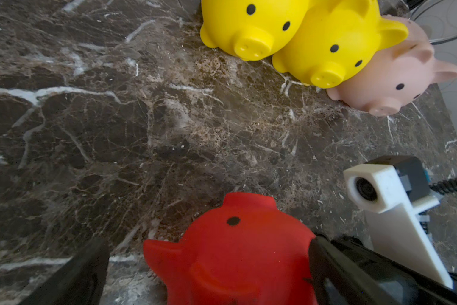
The pale pink piggy bank at [403, 68] is positioned to the gripper's right.
The separation between the fingertips and the red piggy bank at [236, 265] measures 0.6 in.
Looking through the wrist camera, the vertical separation between the gripper's forward line and the pale pink piggy bank at [403, 68] is 2.0 in up.
The axial distance from the jaws to the pale pink piggy bank at [403, 68] is 6.6 in.
